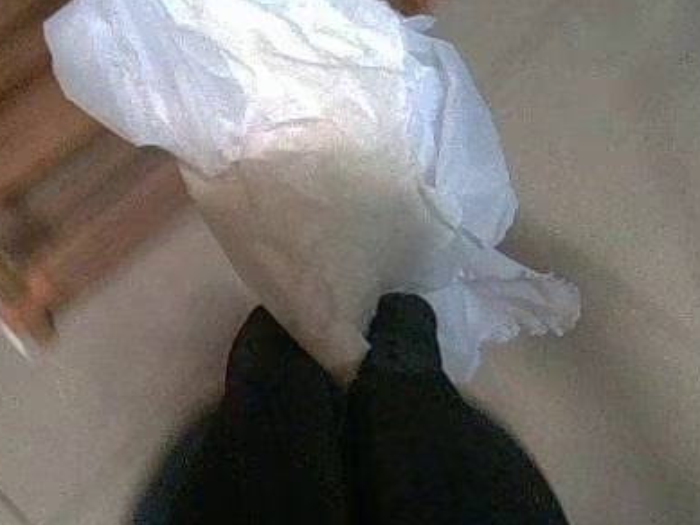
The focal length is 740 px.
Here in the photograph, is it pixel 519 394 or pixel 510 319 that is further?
pixel 519 394

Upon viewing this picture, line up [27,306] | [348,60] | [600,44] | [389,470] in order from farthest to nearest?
[600,44] → [27,306] → [348,60] → [389,470]

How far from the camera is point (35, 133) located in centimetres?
45.7

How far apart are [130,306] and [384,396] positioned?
655 mm

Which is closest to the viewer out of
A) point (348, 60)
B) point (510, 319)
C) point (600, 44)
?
point (348, 60)

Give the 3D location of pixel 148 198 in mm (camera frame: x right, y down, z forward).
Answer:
(-198, -62, 698)

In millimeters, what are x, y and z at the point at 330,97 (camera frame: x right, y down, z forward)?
(-2, -19, 83)

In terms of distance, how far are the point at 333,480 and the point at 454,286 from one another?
4.2cm

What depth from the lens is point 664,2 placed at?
932 millimetres

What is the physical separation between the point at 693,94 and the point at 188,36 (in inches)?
36.51

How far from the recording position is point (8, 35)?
508mm

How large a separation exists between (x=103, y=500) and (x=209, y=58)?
24.39 inches

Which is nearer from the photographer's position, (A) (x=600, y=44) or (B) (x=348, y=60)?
(B) (x=348, y=60)

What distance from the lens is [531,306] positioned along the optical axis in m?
0.123

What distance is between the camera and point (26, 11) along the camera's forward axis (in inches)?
20.11

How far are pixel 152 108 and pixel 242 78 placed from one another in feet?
0.036

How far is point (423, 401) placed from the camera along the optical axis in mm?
69

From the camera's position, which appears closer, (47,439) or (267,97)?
(267,97)

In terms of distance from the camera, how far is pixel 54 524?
1.981 feet

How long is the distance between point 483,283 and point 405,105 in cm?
3.3

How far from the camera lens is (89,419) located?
64.2cm

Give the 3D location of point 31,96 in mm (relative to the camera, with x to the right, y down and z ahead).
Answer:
(-213, -112, 469)

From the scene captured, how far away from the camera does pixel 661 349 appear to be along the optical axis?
764 mm
